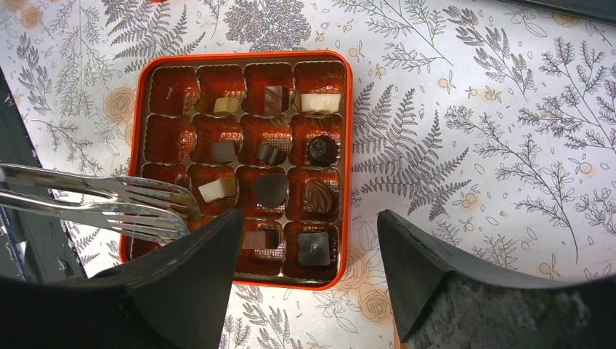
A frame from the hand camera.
(1) If the image were rotated 180 degrees, which side of the ribbed brown chocolate seen at (x=317, y=192) would the cream-white rectangular chocolate seen at (x=216, y=189) be on, left or right?
Solution: Right
(2) Which would survive longer if the image were gradually cropped from the left: the cream-white rectangular chocolate seen at (x=216, y=189) or the ribbed brown chocolate seen at (x=317, y=192)?
Solution: The ribbed brown chocolate
